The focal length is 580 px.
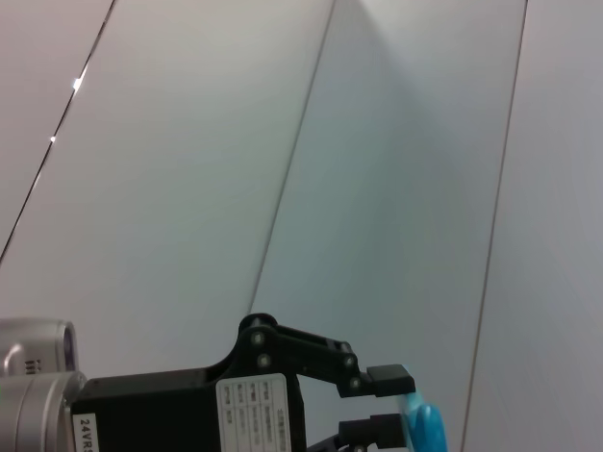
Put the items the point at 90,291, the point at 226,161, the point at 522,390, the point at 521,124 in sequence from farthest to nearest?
the point at 226,161
the point at 90,291
the point at 521,124
the point at 522,390

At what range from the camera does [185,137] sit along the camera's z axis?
3.029 ft

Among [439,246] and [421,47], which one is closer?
[439,246]

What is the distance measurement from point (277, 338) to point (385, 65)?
2.572 feet

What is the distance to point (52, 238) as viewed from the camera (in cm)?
78.8

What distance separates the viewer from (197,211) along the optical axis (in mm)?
918

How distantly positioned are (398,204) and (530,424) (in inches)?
13.35

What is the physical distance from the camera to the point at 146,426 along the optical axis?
232mm

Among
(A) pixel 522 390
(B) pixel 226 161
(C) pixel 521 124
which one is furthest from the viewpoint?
(B) pixel 226 161

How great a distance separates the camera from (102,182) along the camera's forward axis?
83.8cm

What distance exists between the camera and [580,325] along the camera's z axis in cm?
56.5

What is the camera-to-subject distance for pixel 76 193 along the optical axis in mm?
815

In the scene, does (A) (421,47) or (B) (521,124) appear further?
(A) (421,47)

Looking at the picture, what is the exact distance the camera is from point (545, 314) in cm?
59.6

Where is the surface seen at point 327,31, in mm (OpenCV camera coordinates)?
(50, -371, 1116)

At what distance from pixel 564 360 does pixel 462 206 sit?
0.230 metres

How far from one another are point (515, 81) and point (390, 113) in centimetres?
19.8

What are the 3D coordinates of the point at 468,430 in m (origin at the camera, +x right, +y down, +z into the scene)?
(0.171, 0.209, 0.599)

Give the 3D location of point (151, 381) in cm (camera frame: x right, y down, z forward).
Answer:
(-6.2, 6.4, 24.3)

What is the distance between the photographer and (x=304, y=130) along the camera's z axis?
3.400 ft

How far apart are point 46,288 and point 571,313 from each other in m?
0.633

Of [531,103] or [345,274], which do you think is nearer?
[531,103]

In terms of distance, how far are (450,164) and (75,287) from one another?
0.528 m
